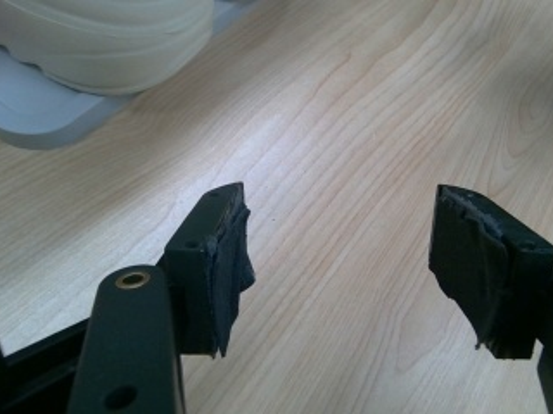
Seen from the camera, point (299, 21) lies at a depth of 25cm.
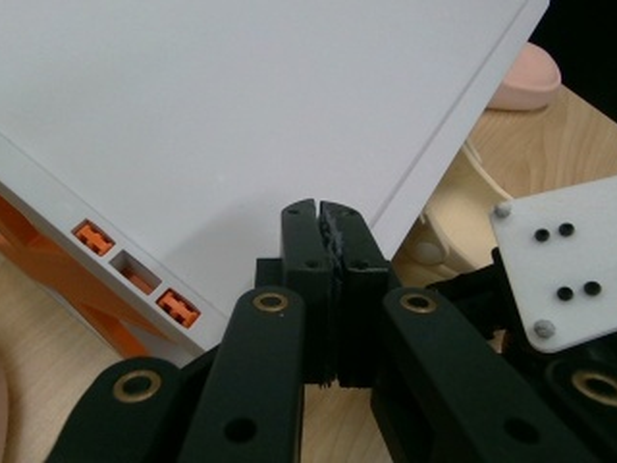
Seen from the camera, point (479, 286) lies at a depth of 20cm.
